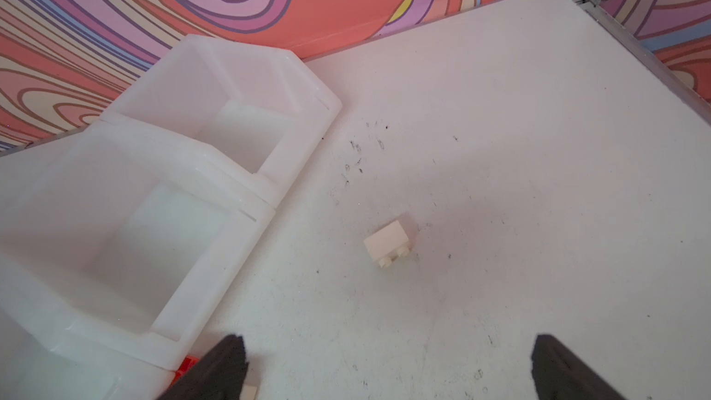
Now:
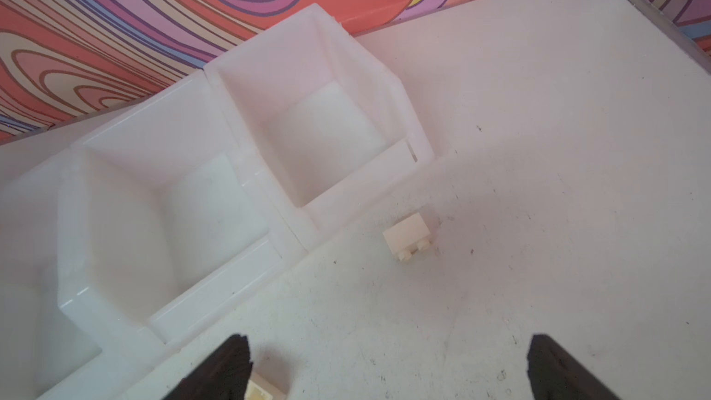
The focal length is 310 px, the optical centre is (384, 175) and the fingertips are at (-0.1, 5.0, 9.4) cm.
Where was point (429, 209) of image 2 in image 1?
[407, 217]
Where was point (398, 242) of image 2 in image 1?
[378, 250]
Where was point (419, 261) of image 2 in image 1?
[399, 267]
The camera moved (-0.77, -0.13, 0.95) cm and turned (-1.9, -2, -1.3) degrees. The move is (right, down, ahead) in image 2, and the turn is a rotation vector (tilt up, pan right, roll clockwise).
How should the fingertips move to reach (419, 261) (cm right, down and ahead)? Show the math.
Match in image 1: (399, 267)
Lens distortion: small, but non-square pixels can throw off triangulation
Depth: about 23.8 cm
Right of the camera: about 2.7 cm
Down from the camera: about 6.2 cm
From the fingertips = (right, down, depth) - fingertips = (2.7, 6.2, 23.8) - (-0.1, 5.0, 9.4) = (2.8, 1.2, 14.4) cm
Between the fingers? no
